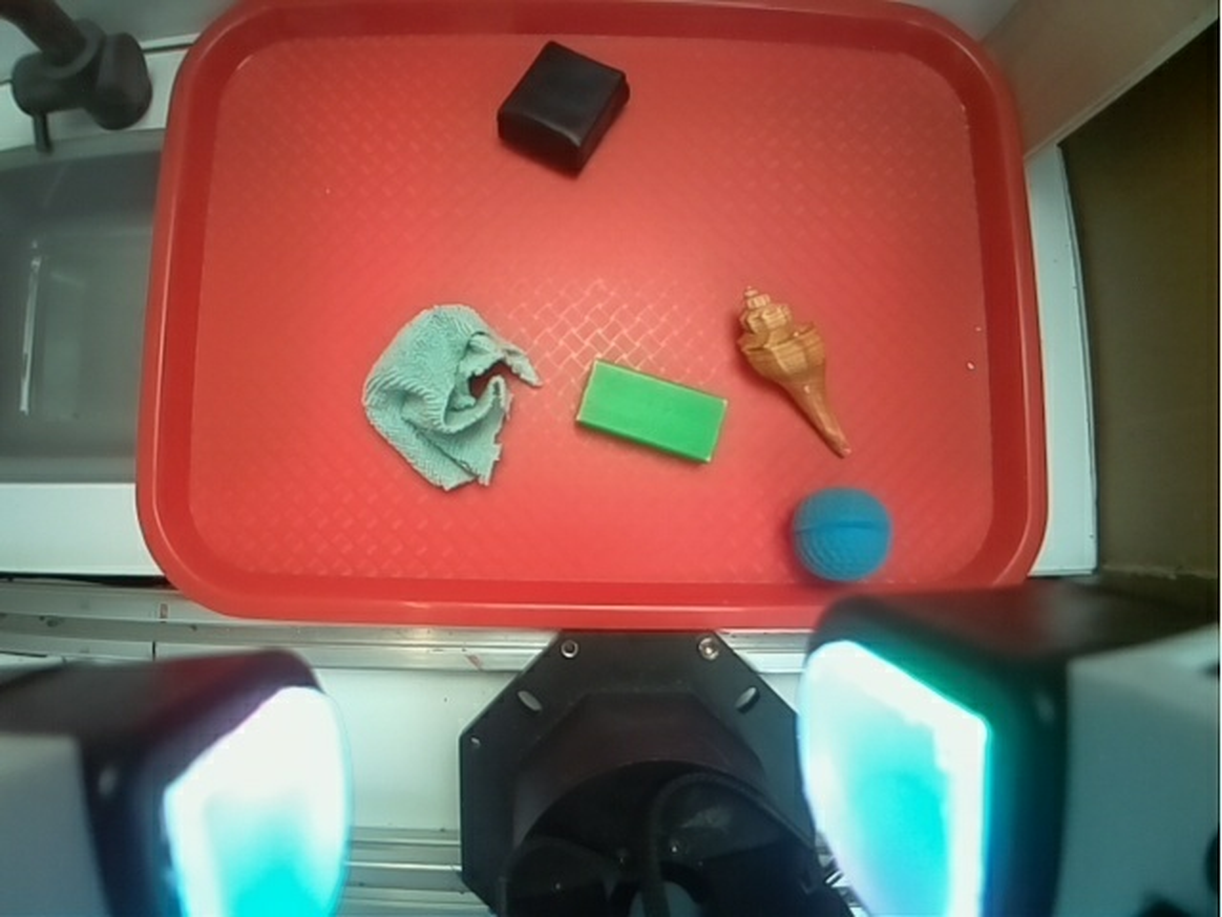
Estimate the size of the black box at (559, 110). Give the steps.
Actual span ≈ 5.0 cm
Edges: (530, 155), (592, 61)
Span in the image = √((592 − 530)² + (155 − 61)²) = 113 px
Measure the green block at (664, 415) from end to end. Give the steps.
Actual span ≈ 6.0 cm
Edges: (585, 390), (718, 433)
Span in the image = √((718 − 585)² + (433 − 390)²) = 140 px
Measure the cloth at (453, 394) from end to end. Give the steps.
Actual span ≈ 6.8 cm
Edges: (401, 455), (502, 338)
Span in the image = √((502 − 401)² + (455 − 338)²) = 155 px
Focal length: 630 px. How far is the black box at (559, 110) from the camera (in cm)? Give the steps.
Distance from the camera = focal length × actual span ÷ span in the image = 630 × 5.0 ÷ 113 = 27.9 cm
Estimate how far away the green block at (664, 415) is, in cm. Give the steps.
Distance from the camera = focal length × actual span ÷ span in the image = 630 × 6.0 ÷ 140 = 27.0 cm
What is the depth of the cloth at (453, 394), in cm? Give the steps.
Distance from the camera = focal length × actual span ÷ span in the image = 630 × 6.8 ÷ 155 = 27.6 cm
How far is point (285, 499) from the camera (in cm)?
28.4
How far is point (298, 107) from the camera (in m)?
0.294
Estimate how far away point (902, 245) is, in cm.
29.6
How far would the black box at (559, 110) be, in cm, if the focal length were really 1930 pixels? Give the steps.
Distance from the camera = focal length × actual span ÷ span in the image = 1930 × 5.0 ÷ 113 = 85.4 cm
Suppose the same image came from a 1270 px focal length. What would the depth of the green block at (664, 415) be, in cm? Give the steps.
Distance from the camera = focal length × actual span ÷ span in the image = 1270 × 6.0 ÷ 140 = 54.4 cm
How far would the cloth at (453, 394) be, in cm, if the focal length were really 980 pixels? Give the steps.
Distance from the camera = focal length × actual span ÷ span in the image = 980 × 6.8 ÷ 155 = 43.0 cm
